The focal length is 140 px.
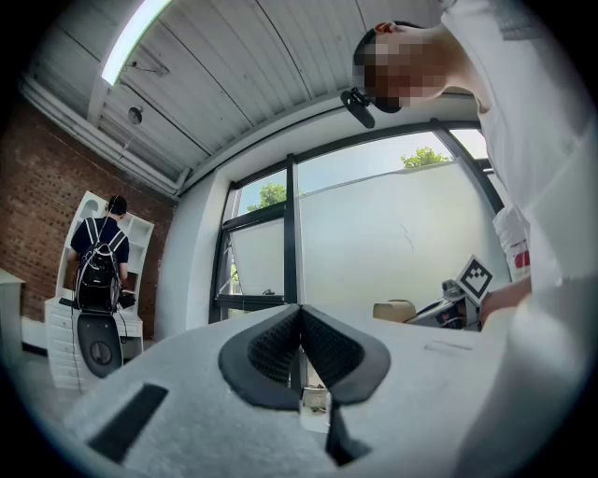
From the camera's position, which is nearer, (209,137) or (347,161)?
(347,161)

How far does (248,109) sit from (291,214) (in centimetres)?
129.9

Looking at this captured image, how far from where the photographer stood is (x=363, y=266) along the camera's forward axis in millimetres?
903

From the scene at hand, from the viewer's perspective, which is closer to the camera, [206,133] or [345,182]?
[345,182]

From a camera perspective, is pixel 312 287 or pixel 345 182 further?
pixel 345 182

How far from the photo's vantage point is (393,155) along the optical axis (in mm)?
1062

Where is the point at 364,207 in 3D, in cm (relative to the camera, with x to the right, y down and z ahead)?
(52.3, -22.5, 103.2)

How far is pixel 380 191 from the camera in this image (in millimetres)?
1016

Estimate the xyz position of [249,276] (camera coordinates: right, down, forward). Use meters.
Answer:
(-0.500, 0.414, 1.358)

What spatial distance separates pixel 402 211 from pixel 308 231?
749 mm

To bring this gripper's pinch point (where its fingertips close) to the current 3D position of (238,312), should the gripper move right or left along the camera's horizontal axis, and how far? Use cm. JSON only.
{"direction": "left", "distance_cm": 58.0}

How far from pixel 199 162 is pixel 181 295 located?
6.016 feet

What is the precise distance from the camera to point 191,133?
4.173ft

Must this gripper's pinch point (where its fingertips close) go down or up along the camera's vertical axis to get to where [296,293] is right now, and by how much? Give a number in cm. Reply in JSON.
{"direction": "down", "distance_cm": 33.6}

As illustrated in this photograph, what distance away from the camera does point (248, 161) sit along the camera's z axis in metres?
1.532

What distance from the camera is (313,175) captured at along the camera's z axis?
136.1cm

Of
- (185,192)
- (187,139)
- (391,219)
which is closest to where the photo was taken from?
(391,219)

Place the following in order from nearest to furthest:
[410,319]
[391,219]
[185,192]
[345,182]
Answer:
[410,319] < [391,219] < [345,182] < [185,192]

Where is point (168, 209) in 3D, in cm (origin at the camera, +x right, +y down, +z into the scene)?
(-209.1, -43.2, 177.5)

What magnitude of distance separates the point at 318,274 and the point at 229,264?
103.6 centimetres

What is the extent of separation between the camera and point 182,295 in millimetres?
1046

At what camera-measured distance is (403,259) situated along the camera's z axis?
805mm

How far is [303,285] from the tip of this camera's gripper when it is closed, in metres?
0.952

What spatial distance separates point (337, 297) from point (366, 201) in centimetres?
76.8

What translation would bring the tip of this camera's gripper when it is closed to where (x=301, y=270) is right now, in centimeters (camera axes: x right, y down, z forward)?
(1.6, 20.3, 92.8)

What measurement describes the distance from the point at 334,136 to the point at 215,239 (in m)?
1.715

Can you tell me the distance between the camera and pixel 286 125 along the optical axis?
4.100 ft
